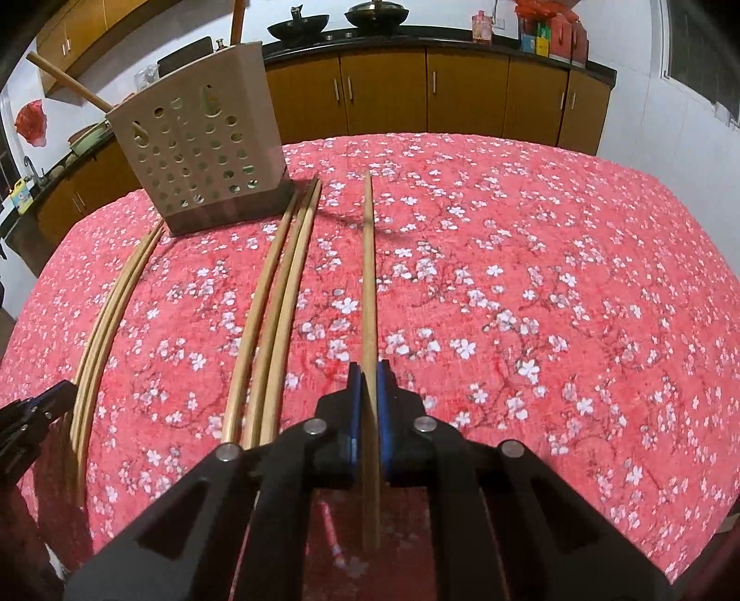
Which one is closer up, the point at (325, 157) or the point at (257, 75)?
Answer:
The point at (257, 75).
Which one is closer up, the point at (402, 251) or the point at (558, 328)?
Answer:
The point at (558, 328).
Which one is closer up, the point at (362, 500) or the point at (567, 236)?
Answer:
The point at (362, 500).
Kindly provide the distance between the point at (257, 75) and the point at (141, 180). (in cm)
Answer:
13.5 centimeters.
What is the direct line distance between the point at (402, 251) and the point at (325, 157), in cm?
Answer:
17.7 centimeters.
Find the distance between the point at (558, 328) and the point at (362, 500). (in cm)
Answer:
13.5 centimeters.
